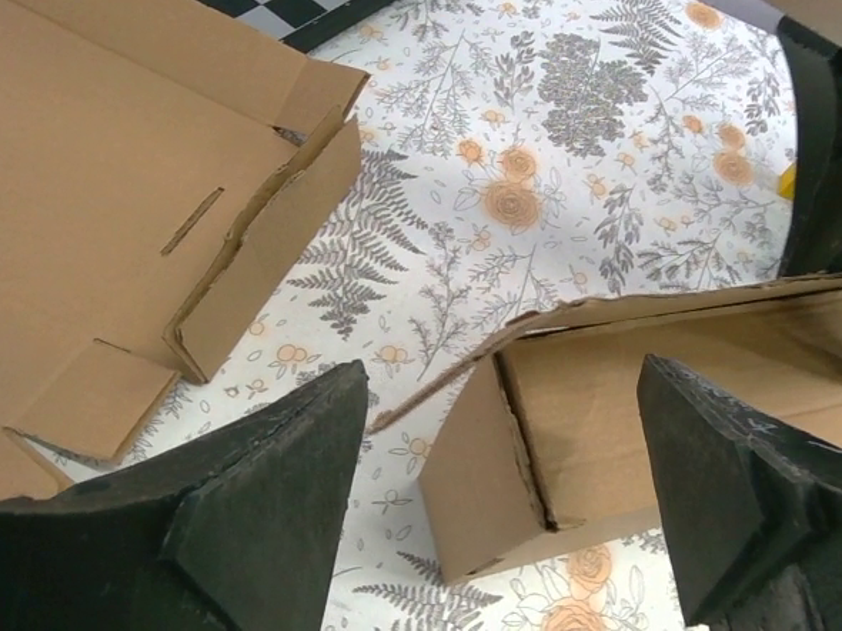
The box at x=119, y=206 lies roughly 338 millimeters from the fingertips.
Along the gripper's pointing direction, the floral cloth at x=577, y=103 lies ahead of the fingertips by 392 millimeters.
